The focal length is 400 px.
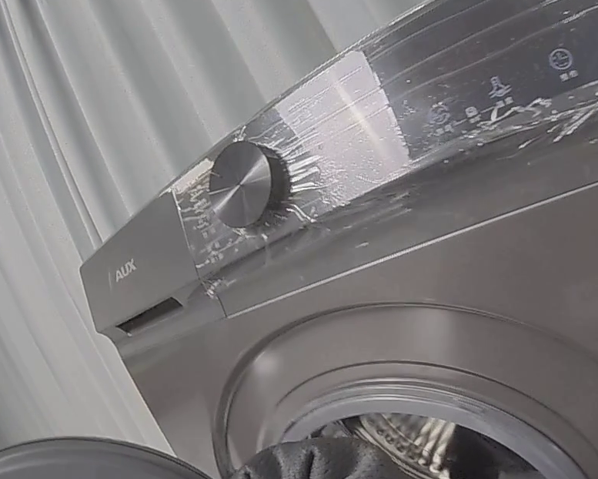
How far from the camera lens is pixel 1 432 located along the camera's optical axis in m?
2.607

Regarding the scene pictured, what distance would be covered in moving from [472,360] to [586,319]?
0.251ft

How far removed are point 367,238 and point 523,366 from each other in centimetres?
12.9

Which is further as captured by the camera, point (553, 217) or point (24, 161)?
point (24, 161)

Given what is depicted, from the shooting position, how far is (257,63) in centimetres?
88.5

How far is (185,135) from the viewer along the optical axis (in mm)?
1019

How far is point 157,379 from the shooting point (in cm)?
41.9

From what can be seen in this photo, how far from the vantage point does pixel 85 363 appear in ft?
4.772

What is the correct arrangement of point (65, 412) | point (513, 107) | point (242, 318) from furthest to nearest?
point (65, 412), point (242, 318), point (513, 107)

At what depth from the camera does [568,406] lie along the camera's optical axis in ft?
0.706

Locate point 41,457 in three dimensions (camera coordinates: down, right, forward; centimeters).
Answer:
(20.8, -26.2, 31.3)

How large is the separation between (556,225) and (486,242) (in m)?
0.040

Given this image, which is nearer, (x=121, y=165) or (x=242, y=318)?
(x=242, y=318)

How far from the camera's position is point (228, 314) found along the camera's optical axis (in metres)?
0.331

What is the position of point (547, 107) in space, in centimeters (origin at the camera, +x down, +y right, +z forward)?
(-7.0, 12.1, 18.2)

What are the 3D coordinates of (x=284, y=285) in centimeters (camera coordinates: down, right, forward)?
(3.3, -1.1, 29.5)

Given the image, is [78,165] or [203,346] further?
[78,165]

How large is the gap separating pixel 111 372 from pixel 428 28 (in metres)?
1.526

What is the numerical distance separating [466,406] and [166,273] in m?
0.270

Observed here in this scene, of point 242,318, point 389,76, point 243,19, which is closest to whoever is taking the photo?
point 389,76

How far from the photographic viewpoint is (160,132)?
1.013 meters

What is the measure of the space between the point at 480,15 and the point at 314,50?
0.687 m

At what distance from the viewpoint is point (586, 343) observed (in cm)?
20.1
